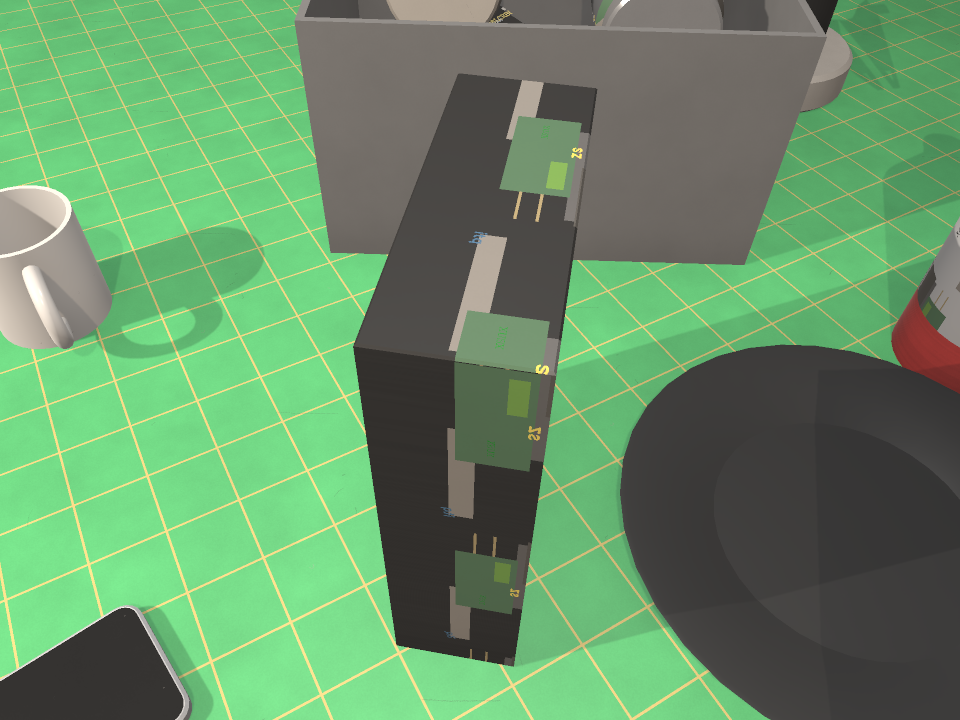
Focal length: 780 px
**Question:** Say the depth of the mug seen at (48, 268). A rough figure will do.
**Answer:** around 464mm

**Question:** Work out how far the mug seen at (48, 268) is from the box seen at (472, 359). A rough figure will do.
**Answer:** around 358mm

**Question:** What's the depth to the box seen at (472, 359)? A rough figure will do.
**Answer:** around 216mm

